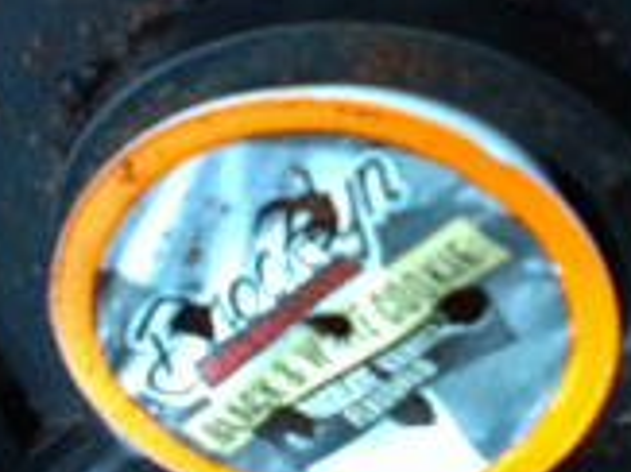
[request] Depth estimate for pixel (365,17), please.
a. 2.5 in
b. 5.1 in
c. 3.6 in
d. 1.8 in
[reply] c
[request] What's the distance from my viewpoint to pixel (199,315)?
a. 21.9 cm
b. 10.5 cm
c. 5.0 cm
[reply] b
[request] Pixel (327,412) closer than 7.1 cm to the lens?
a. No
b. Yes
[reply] a
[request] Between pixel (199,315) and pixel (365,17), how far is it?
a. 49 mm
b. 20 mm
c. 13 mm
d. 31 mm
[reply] d
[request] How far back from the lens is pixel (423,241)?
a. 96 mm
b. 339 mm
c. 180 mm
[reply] a
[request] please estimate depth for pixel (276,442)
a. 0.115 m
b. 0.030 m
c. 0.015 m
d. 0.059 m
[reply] a
